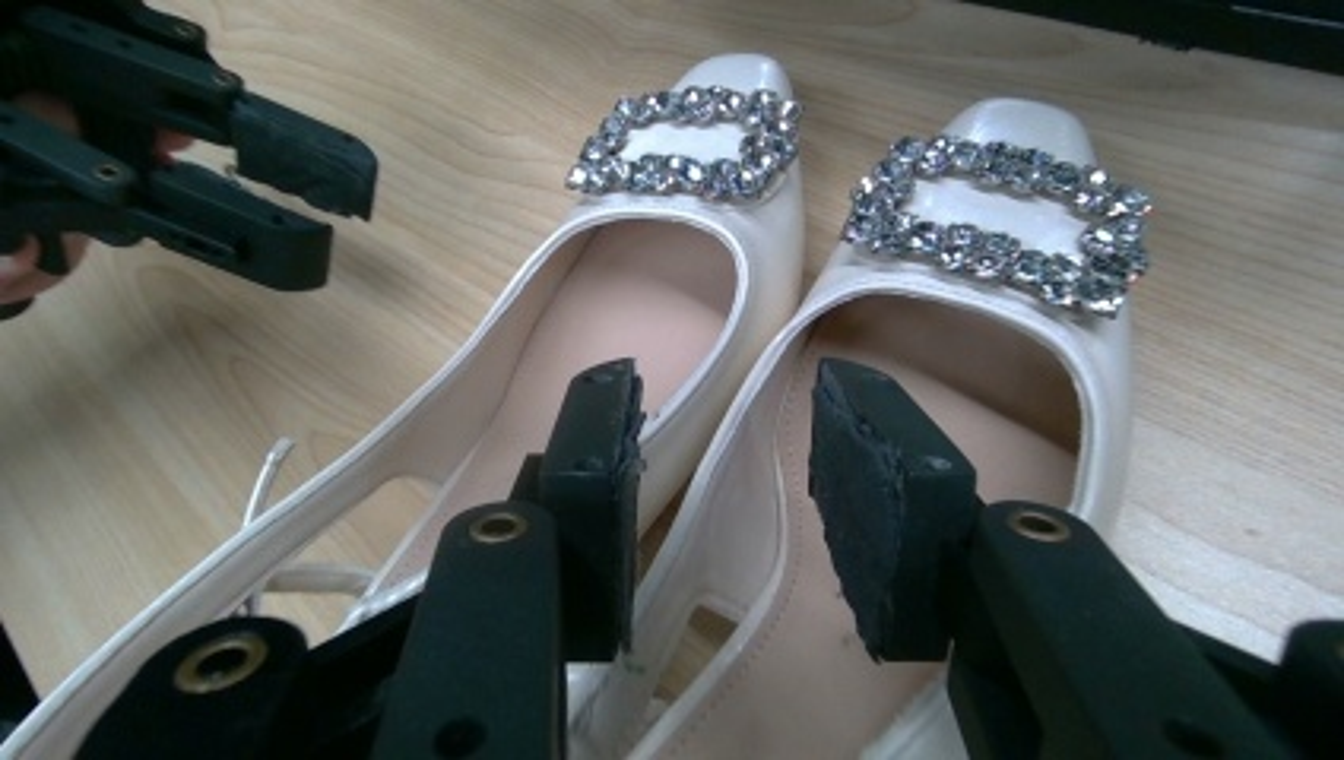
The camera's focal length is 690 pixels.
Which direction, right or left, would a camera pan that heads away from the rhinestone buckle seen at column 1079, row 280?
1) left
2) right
1)
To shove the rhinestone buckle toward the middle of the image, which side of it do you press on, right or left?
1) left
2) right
2)
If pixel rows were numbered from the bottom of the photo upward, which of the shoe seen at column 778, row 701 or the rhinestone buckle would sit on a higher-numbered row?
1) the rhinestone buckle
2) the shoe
1)
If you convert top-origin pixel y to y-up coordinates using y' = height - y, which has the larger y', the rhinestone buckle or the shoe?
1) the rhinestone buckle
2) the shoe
1)
